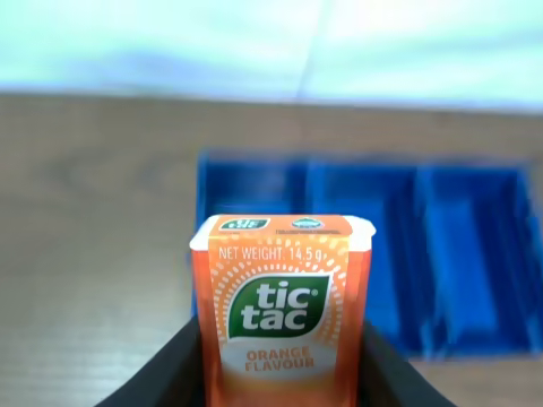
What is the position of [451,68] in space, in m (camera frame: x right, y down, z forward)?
(0.185, -0.139, 0.373)

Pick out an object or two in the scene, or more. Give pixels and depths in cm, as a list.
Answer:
- orange mint box [282, 300]: 7.3 cm

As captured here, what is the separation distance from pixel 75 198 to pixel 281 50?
24.4 cm

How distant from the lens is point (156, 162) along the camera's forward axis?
0.38m

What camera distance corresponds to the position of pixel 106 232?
1.153ft

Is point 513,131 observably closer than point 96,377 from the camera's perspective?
No

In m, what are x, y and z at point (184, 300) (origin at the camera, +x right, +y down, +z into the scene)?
(-0.080, 0.089, 0.339)

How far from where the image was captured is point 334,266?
0.237 feet

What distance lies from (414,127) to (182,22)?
0.29 metres

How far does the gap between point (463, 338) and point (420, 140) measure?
0.22 meters

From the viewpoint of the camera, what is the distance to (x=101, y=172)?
37.1 centimetres

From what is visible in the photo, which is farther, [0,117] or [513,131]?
[513,131]

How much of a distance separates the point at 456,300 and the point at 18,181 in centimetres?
44.6

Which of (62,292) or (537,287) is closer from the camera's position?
(537,287)

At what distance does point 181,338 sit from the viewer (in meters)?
0.08

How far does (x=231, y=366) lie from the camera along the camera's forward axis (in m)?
0.08

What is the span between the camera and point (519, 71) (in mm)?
381

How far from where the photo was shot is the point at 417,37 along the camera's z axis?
12.90 inches
